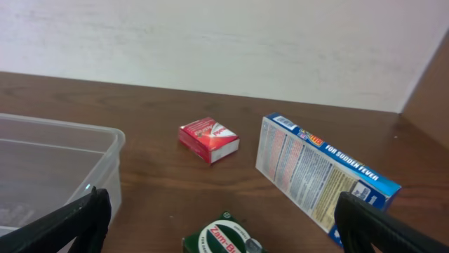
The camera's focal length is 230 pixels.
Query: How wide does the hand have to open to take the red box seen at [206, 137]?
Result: My estimate is 0.087 m.
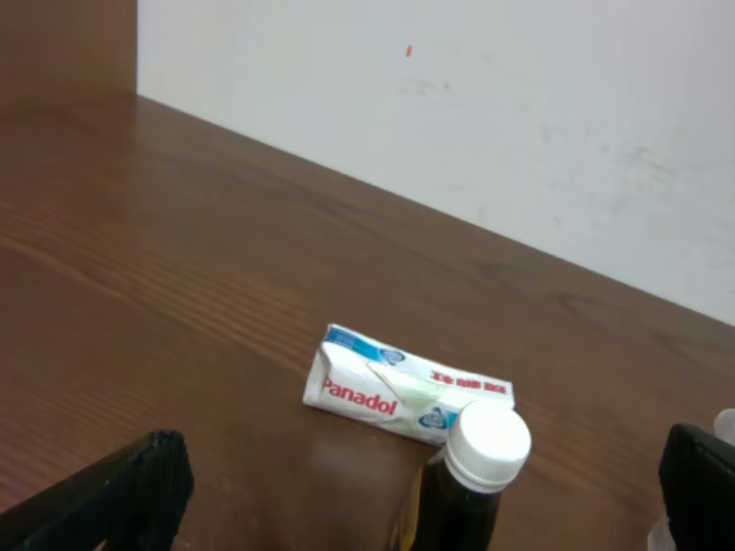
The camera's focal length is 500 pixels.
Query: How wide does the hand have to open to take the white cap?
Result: My estimate is 0.028 m.
